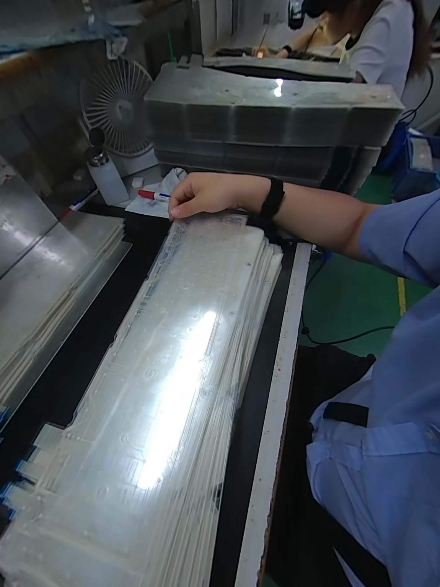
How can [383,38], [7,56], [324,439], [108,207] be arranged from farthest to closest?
[383,38] > [108,207] > [324,439] > [7,56]

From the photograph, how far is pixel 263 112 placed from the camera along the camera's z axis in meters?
0.36

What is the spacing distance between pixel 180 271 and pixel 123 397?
177mm

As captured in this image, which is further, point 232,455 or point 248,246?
point 248,246

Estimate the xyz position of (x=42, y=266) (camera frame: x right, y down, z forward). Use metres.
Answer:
(-0.313, -0.048, 0.376)

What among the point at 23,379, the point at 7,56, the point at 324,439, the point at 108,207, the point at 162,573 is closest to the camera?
the point at 162,573

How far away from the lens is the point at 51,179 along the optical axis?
1.804ft

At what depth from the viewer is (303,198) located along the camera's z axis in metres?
0.36

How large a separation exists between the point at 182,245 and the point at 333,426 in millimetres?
395

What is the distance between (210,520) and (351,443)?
231 mm

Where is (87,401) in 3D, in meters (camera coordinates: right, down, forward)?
(-0.146, 0.120, 0.235)

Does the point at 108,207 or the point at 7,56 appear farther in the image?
the point at 108,207

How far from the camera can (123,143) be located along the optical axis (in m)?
0.52

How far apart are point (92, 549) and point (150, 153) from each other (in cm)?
67.3

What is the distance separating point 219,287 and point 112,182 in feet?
1.19

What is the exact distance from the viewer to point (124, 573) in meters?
0.17

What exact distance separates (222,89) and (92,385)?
1.713 feet

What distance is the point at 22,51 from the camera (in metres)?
0.22

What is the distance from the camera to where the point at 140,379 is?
9.62 inches

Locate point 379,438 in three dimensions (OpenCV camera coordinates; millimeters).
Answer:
(184, 168, 246)

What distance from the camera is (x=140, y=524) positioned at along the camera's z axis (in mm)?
184

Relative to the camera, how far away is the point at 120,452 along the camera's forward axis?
21.0cm

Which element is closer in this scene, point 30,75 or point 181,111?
point 30,75
